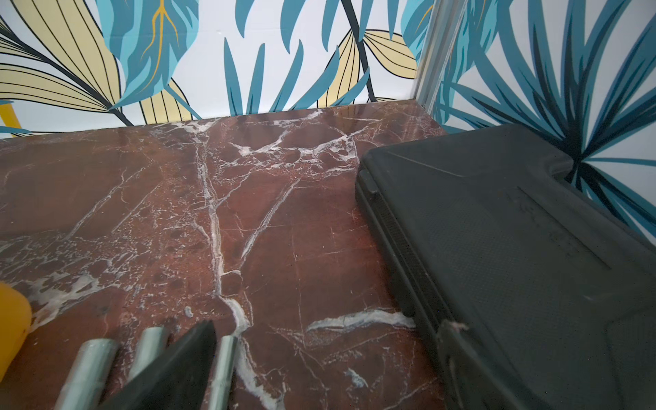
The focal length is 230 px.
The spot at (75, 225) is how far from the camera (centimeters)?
23.6 cm
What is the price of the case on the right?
Cannot be determined from the photo.
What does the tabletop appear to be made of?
Marble or similar veined stone.
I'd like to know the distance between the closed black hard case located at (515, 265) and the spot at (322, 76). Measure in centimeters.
38.2 cm
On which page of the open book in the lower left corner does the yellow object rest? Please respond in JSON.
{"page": null, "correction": "No open book is visible; the yellow object in the lower left appears to be on the veined surface."}
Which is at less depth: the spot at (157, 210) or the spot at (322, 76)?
the spot at (157, 210)
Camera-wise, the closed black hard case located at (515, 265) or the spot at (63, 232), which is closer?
the closed black hard case located at (515, 265)
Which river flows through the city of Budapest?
The Danube.
